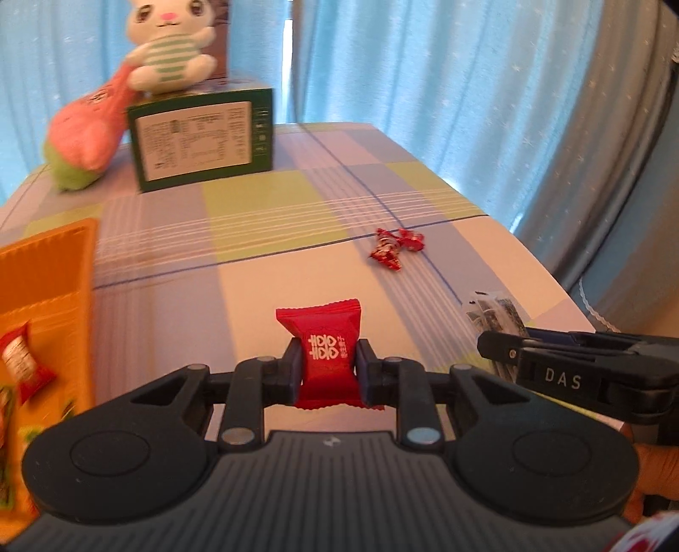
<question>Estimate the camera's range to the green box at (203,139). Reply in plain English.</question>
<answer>The range from the camera to the green box at (203,139) is 38 centimetres.</answer>
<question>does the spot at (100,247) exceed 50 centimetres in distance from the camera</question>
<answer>No.</answer>
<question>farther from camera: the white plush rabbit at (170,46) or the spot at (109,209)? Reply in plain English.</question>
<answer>Comparing how far the white plush rabbit at (170,46) and the spot at (109,209) are from the camera, the farther is the spot at (109,209).</answer>
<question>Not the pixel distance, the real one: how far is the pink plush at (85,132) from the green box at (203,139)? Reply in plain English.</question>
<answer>Measured point to point, the pink plush at (85,132) and the green box at (203,139) are 20 centimetres apart.</answer>
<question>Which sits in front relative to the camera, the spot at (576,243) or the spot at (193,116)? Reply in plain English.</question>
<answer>Of the spot at (576,243) and the spot at (193,116), the shallower in depth is the spot at (193,116).</answer>
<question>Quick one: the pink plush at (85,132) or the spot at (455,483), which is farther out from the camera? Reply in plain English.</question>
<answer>Between the spot at (455,483) and the pink plush at (85,132), the greater distance from the camera belongs to the pink plush at (85,132).</answer>
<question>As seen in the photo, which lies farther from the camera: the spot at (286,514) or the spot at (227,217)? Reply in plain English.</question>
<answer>As for the spot at (286,514) and the spot at (227,217), the farther away is the spot at (227,217).</answer>
